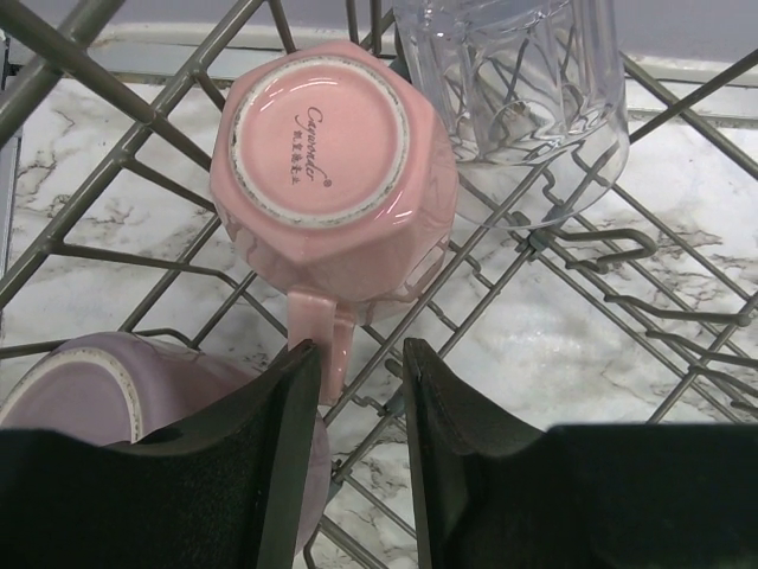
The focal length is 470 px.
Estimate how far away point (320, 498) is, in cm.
18.1
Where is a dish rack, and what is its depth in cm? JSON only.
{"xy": [725, 388], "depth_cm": 27.0}
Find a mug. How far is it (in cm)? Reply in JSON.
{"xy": [335, 177], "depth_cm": 11.8}
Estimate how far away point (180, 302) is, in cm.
28.0
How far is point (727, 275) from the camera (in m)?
0.281
